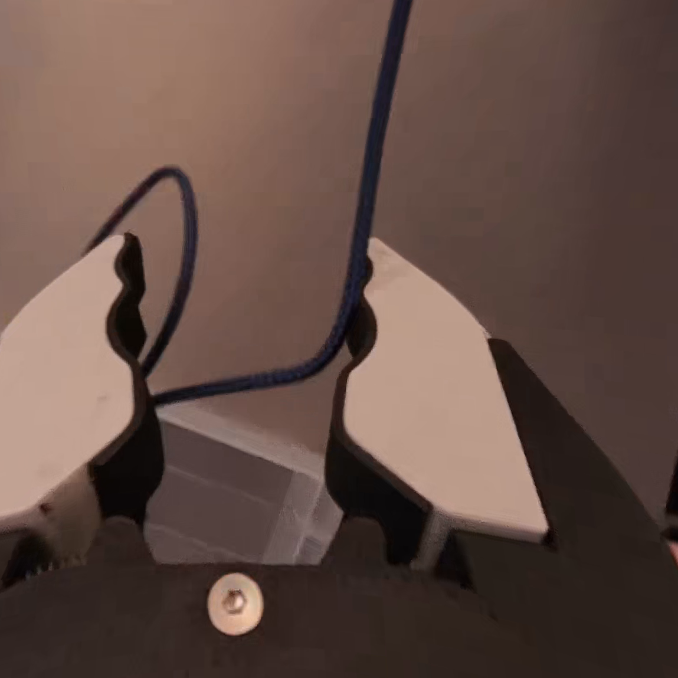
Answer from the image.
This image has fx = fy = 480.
How far from the camera would you say the grey table at pixel (x=51, y=74) is?
1) 784mm 2) 243mm 3) 436mm
-> 2
How far from the camera would you say point (x=602, y=372) is?
1) 508mm 2) 339mm
-> 2
How far from the camera would you say point (x=88, y=362) is?
1) 79mm 2) 42mm
-> 1
How far from the camera would you say point (x=513, y=187) is?
1) 814mm 2) 318mm 3) 508mm
-> 2
How far from the camera would you say point (x=380, y=276) is?
1) 65mm 2) 111mm
-> 2
How far from the camera would you say point (x=566, y=501) is?
1) 21mm 2) 74mm 3) 39mm
-> 2
I want to know how far point (x=49, y=408) is from the camera.
1) 71mm 2) 50mm
-> 1
Estimate the real-world distance between point (x=380, y=276) and the grey table at pixel (x=51, y=74).
1) 270mm 2) 1125mm 3) 551mm
-> 1
